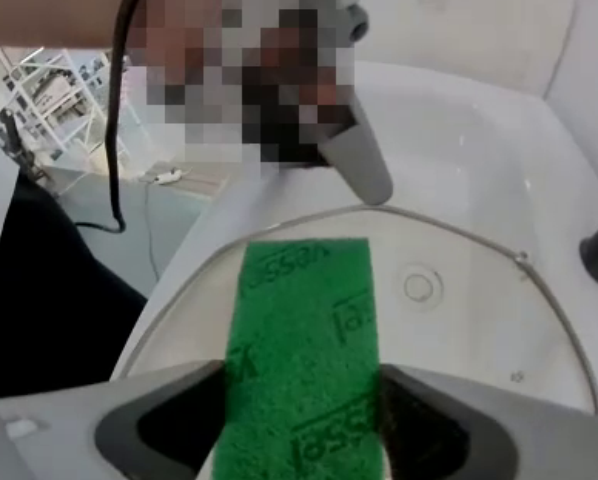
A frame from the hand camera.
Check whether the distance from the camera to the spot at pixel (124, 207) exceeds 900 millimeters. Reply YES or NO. YES
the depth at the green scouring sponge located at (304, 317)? 111 millimeters
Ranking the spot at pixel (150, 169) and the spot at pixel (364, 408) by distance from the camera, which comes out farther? The spot at pixel (150, 169)
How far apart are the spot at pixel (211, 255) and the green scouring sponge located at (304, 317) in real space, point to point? 94 millimeters
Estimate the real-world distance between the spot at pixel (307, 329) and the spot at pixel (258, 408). 45 millimeters
